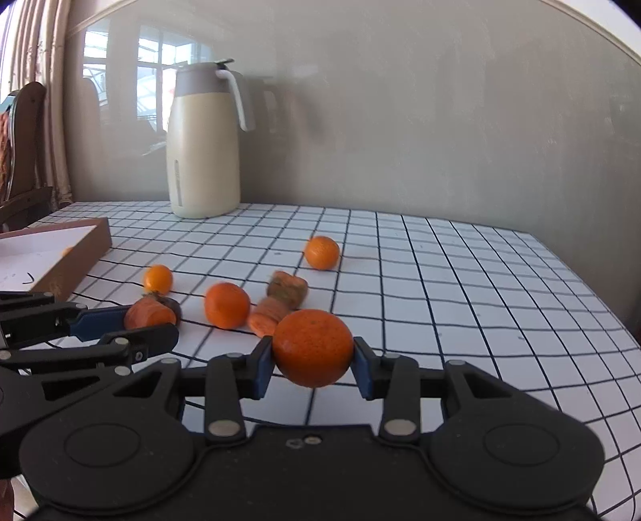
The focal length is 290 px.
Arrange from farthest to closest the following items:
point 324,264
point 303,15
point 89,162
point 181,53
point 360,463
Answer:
point 89,162 > point 181,53 > point 303,15 > point 324,264 > point 360,463

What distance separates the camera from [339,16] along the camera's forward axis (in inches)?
16.10

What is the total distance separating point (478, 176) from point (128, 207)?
739mm

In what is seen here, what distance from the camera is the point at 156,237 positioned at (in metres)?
0.42

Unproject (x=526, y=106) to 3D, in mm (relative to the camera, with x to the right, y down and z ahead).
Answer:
(423, -330, 413)

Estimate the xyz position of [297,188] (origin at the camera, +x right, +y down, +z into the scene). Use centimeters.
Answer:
(-3.0, -17.0, 58.3)

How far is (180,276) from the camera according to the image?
0.32 m

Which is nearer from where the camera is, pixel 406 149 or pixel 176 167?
pixel 176 167

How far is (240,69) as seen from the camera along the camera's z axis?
19.17 inches

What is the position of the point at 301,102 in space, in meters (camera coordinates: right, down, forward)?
(-0.021, -0.324, 0.504)

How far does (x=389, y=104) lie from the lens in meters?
0.48

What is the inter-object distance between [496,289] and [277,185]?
44.7 cm

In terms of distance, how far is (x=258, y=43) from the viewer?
0.46 m

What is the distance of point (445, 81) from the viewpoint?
434 millimetres

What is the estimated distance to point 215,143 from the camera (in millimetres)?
445

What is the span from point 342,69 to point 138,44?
1.667 ft

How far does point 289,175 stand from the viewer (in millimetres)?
574

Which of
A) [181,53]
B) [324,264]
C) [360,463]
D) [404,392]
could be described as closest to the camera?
[360,463]

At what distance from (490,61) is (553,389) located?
0.56 meters

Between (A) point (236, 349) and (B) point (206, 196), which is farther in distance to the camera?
(B) point (206, 196)

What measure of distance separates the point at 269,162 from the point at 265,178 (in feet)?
0.11

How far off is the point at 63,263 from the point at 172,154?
0.28 m

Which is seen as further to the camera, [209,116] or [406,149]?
[406,149]
